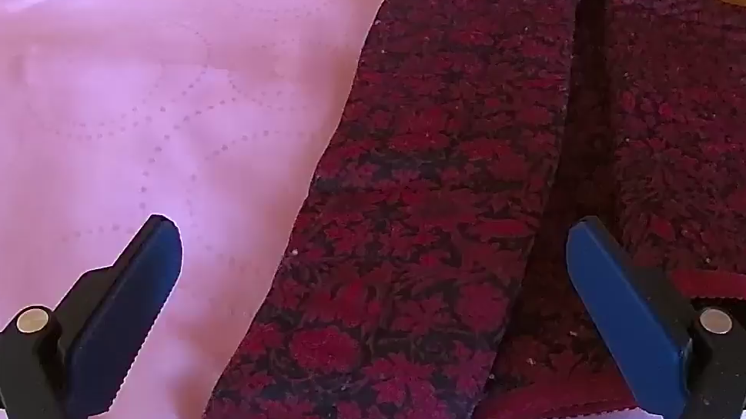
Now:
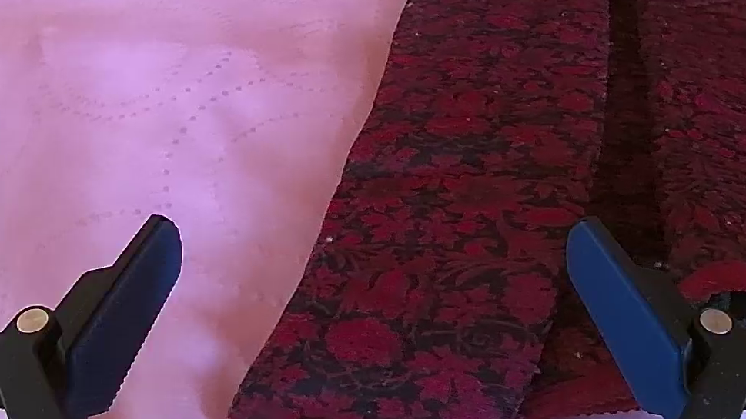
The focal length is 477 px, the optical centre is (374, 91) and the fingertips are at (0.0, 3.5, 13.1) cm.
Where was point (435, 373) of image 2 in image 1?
[391, 379]
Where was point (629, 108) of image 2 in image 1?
[594, 120]
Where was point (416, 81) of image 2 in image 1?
[381, 98]
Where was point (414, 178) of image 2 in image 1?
[375, 193]
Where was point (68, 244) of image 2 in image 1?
[53, 260]
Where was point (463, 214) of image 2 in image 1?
[420, 227]
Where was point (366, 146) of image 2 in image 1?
[331, 162]
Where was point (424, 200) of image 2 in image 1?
[384, 214]
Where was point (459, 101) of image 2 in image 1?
[420, 117]
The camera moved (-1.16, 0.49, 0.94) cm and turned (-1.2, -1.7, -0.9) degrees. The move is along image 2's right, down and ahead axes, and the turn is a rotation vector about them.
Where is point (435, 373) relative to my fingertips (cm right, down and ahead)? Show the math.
In image 1: (391, 379)
Lens distortion: too large to triangulate
Estimated depth ≈ 14.1 cm
Right of the camera ≈ 2.1 cm
Down from the camera ≈ 9.6 cm
Offset = (right, down, depth) - fingertips = (2.1, 9.6, 14.1) - (0.0, 3.5, 13.1) = (2.1, 6.1, 1.0) cm
Between the fingers? no
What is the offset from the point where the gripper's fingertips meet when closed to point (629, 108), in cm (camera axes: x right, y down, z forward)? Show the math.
In image 1: (594, 120)
Lens distortion: too large to triangulate
Estimated depth ≈ 25.7 cm
Right of the camera ≈ 15.3 cm
Down from the camera ≈ 1.0 cm
Offset = (right, down, depth) - fingertips = (15.3, 1.0, 25.7) - (0.0, 3.5, 13.1) = (15.3, -2.5, 12.6) cm
Between the fingers? no
